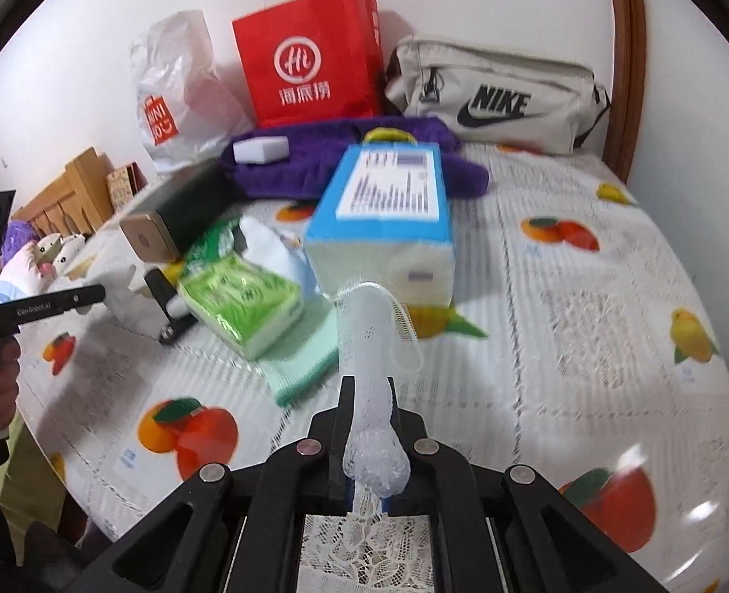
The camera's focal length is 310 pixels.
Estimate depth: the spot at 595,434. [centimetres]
The spot at 595,434 sits about 12.3 centimetres away.

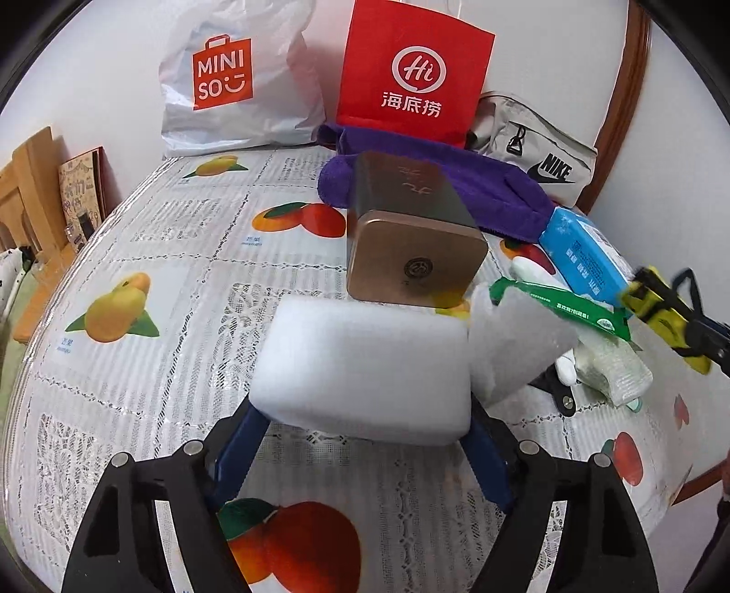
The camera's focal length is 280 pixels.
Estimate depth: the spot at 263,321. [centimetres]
The spot at 263,321 sits about 15.8 centimetres away.

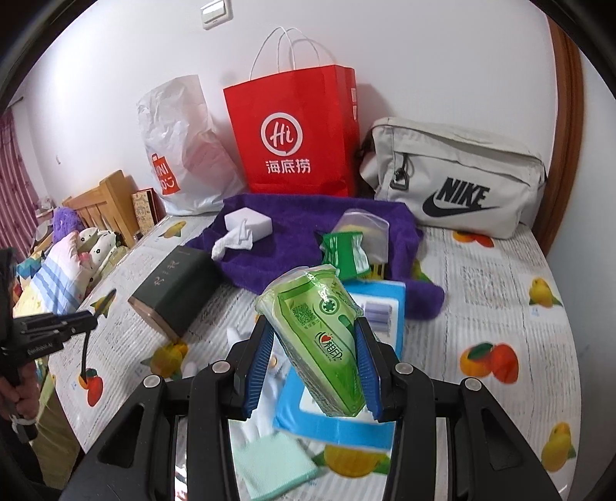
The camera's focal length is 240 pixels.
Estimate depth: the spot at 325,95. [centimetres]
The spot at 325,95 sits about 31.0 centimetres away.

